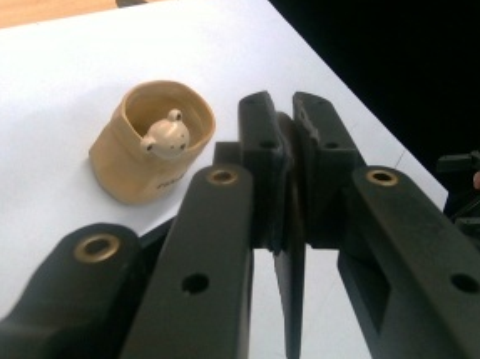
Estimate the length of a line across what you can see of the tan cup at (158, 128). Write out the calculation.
Actual span: about 10.4 cm
Edges: (111, 192), (189, 88)
Span in pixels = sqrt((189 - 111)^2 + (192 - 88)^2) = 130 px
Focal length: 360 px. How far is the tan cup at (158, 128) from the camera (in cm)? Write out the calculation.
Distance from the camera = focal length * actual span / span in pixels = 360 * 10.4 / 130 = 28.8 cm
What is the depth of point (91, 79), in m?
0.348
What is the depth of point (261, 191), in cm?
9.0
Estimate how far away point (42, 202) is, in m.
0.268
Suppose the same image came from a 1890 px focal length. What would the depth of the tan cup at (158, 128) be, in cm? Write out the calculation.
Distance from the camera = focal length * actual span / span in pixels = 1890 * 10.4 / 130 = 151.2 cm
